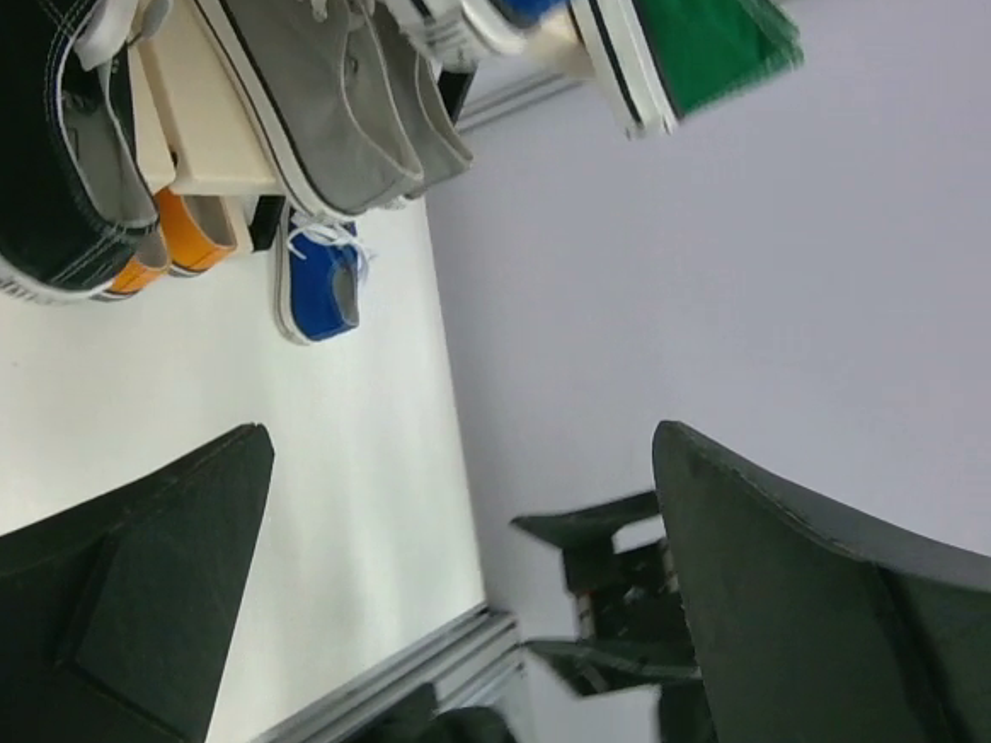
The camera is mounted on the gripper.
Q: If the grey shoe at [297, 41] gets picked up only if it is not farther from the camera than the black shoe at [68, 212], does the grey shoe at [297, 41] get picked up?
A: no
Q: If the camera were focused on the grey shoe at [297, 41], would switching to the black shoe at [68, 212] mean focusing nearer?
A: yes
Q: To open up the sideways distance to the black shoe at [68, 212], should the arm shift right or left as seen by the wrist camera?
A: right
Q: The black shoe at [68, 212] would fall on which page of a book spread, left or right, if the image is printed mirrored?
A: right
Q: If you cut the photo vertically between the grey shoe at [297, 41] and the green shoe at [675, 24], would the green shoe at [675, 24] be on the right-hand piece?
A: yes
